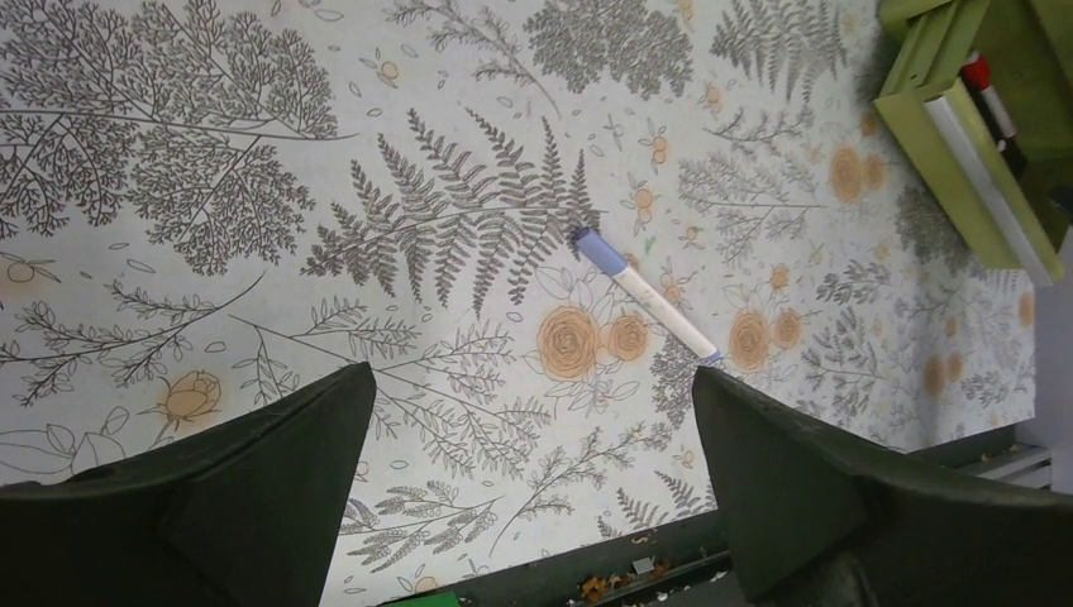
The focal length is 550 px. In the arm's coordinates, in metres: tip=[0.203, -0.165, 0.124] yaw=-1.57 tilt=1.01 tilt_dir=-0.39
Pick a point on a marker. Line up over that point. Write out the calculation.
Marker: at (601, 253)
Spot straight below the gripper: (403, 355)
Gap right in the picture ≈ 0.105 m
Gap up in the picture ≈ 0.052 m
Picture right, in the arm's axes = (cos(yaw), sin(yaw)) = (cos(-1.57), sin(-1.57)) = (0.001, -1.000)
Picture up, in the arm's axes = (-sin(yaw), cos(yaw)) = (1.000, 0.001)
Move = gap right × picture right + gap up × picture up = 0.105 × (0.001, -1.000) + 0.052 × (1.000, 0.001) = (0.052, -0.105) m
Goal = tip + move = (0.203, -0.165) + (0.052, -0.105) = (0.255, -0.270) m
Length of the move = √(0.052² + (-0.105)²) = 0.117 m
Lined up to begin with (within 0.02 m)? 0.117 ≥ 0.02, so no
